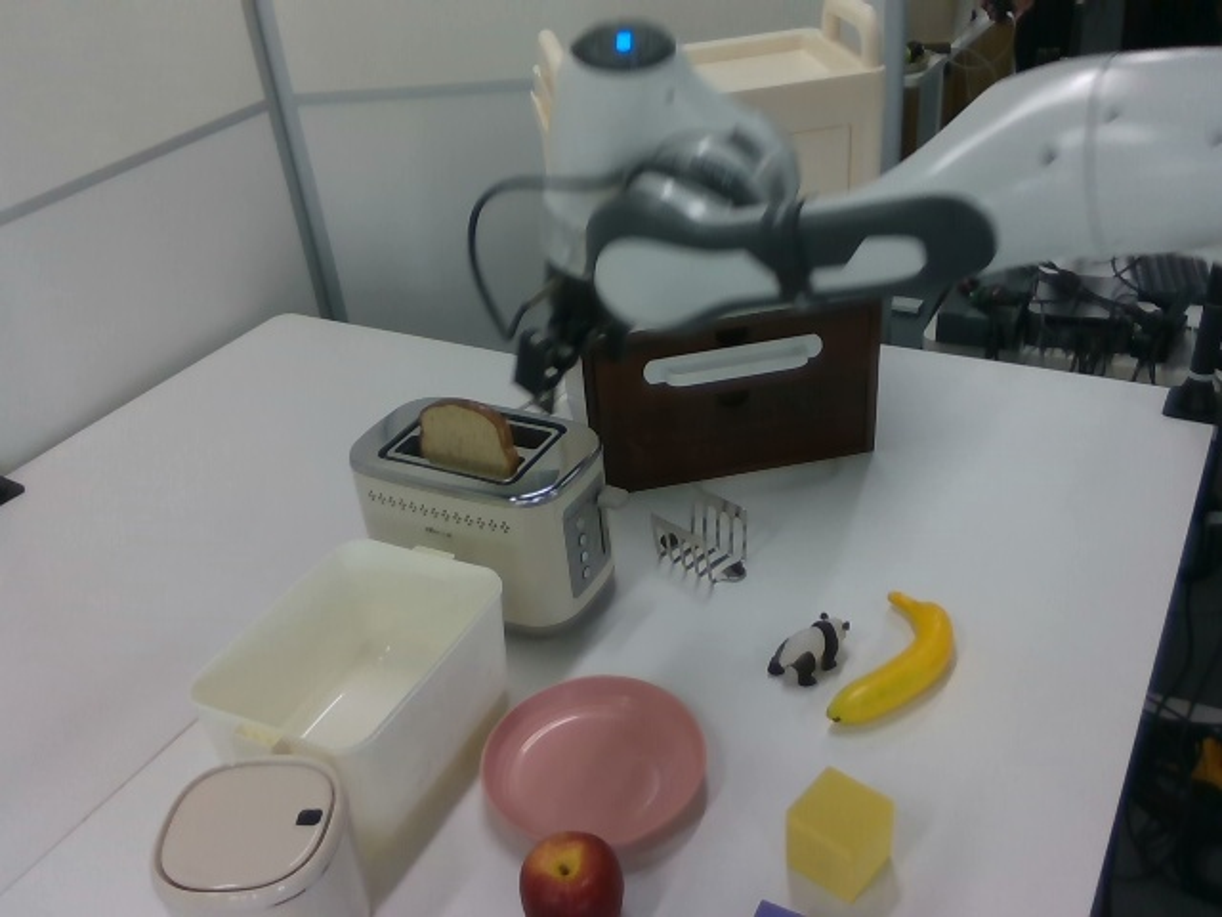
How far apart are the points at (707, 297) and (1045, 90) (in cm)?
22.1
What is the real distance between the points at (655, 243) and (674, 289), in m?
0.03
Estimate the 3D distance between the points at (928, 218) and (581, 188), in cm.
27.3
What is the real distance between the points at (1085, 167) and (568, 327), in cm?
43.5
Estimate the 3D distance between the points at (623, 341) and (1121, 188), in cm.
50.3
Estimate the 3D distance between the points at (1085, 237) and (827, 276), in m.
0.14
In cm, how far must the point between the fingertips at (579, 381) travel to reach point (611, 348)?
4.4
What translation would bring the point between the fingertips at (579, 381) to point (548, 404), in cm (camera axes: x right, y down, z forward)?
-2.5, 2.2, -4.0
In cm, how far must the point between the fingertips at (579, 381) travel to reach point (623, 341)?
5.3
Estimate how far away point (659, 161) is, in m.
0.76
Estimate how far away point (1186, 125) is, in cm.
58.4
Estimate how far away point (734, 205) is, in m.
0.74
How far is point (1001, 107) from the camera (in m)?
0.64
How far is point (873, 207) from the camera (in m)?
0.65
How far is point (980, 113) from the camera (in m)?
0.65
